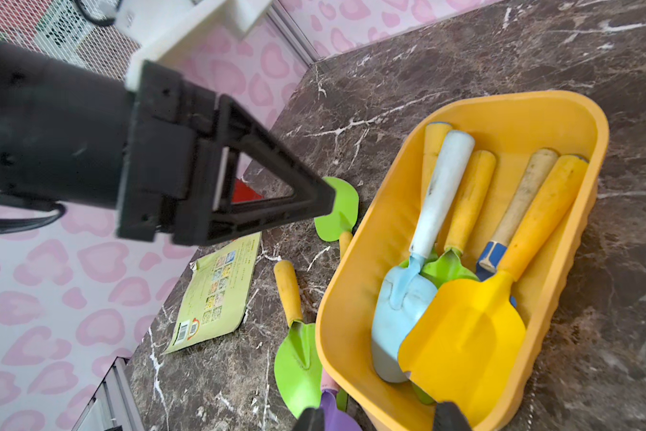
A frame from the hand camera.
**Question:** Should a person facing the camera turn left to look at the yellow plastic shovel at (457, 355)?
**Answer:** Yes

**Question:** For 'the gripper does not have the yellow plastic shovel at (457, 355) on its ___ side' to be accurate in the camera view, which word goes in the blank, left or right?
**Answer:** Left

